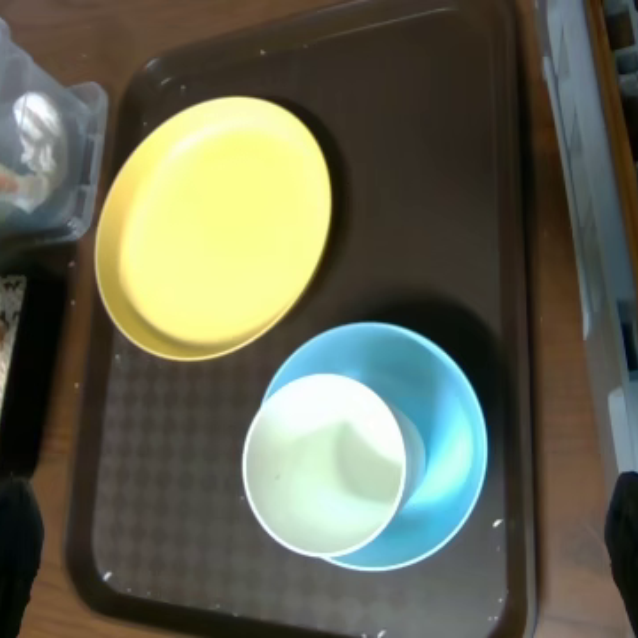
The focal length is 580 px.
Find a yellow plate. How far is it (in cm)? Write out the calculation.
Position in the image: (213, 229)
Edges: (152, 351), (275, 105)
Size in the image = sqrt((275 - 152)**2 + (351 - 105)**2) = 275 px
Actual size ~ 18.4 cm
Depth = focal length * actual size / size in the image = 580 * 18.4 / 275 = 38.8 cm
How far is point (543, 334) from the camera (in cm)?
30.5
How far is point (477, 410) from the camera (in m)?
0.267
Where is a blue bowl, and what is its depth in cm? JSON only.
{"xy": [378, 353], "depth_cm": 31.5}
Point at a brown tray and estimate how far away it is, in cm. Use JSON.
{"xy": [390, 70], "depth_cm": 37.4}
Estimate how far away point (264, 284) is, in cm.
37.5
